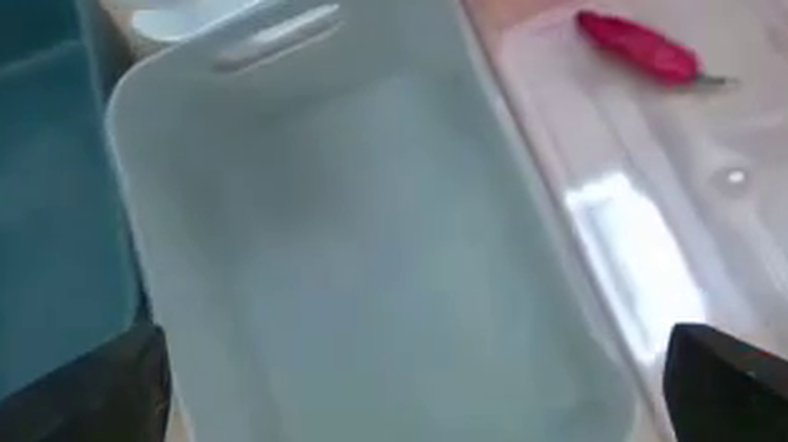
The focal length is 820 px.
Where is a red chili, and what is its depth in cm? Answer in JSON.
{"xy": [666, 61], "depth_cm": 33.4}
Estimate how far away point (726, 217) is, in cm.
32.1
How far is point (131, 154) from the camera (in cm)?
31.0
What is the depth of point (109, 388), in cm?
8.7
